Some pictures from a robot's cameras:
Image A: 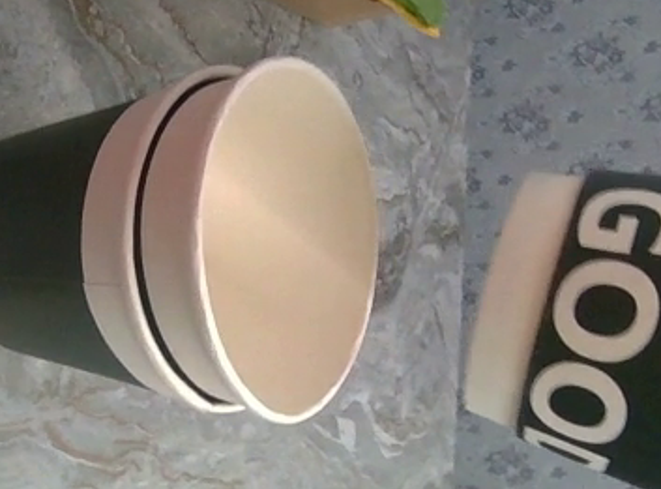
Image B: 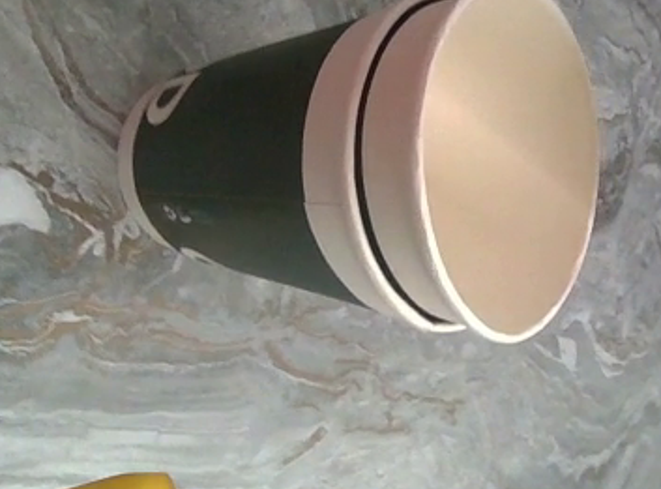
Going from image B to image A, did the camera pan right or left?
right
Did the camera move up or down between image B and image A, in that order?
up
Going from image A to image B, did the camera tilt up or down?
down
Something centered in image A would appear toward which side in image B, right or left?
right
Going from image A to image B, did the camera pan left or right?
left
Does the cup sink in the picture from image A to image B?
no
